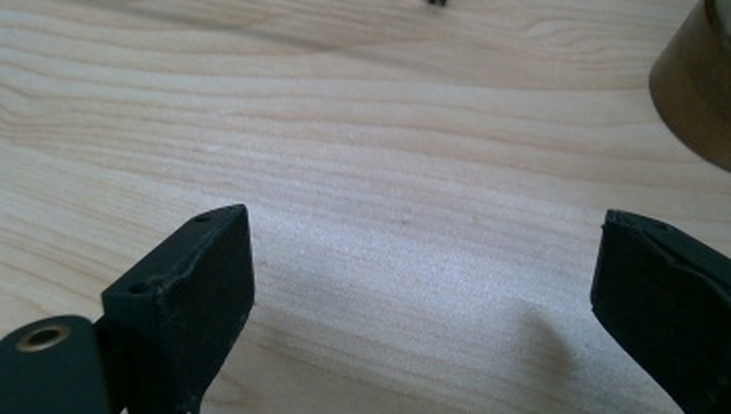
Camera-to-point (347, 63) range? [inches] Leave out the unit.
6.2
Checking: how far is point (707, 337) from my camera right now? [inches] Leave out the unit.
2.4
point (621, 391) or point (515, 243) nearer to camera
point (621, 391)
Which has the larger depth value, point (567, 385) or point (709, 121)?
point (709, 121)
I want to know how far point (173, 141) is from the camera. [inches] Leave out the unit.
5.6
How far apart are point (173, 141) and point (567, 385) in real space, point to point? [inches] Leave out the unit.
5.3
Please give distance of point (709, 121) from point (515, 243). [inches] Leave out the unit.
2.9
